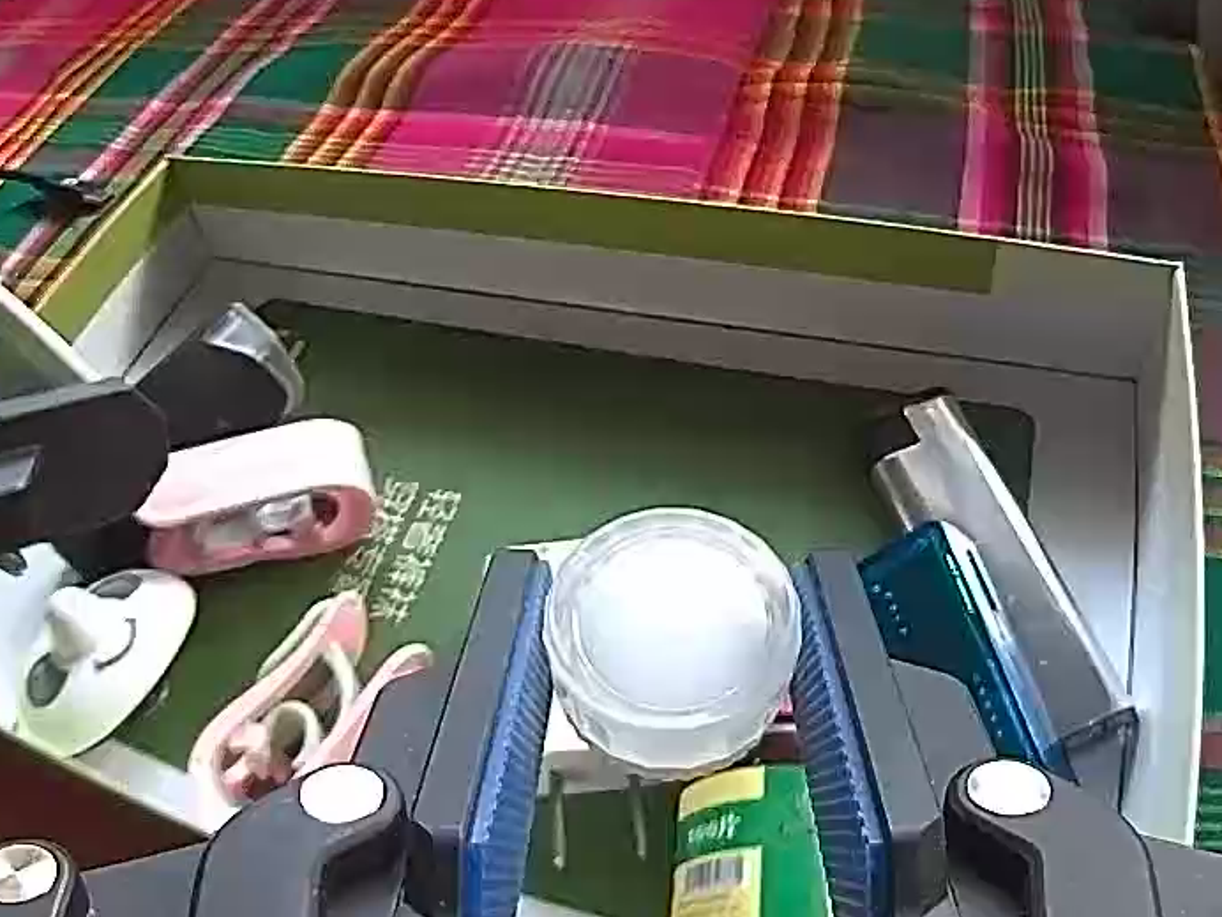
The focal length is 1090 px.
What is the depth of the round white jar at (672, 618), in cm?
11.6
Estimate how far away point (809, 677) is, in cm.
10.2
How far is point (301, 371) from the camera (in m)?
0.25
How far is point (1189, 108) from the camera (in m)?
0.30
